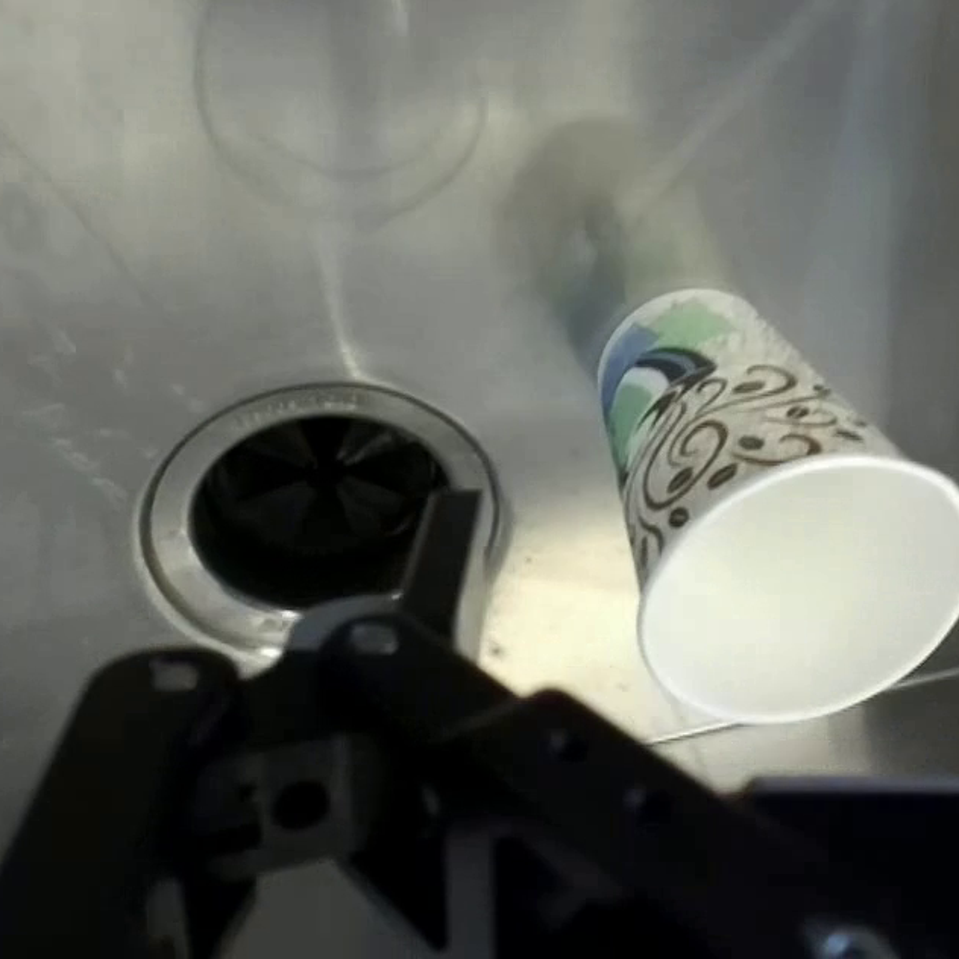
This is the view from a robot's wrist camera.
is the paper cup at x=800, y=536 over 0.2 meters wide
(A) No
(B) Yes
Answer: A
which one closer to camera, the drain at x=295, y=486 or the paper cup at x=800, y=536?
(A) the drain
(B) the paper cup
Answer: B
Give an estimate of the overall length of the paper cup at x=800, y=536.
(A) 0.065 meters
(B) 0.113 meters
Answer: B
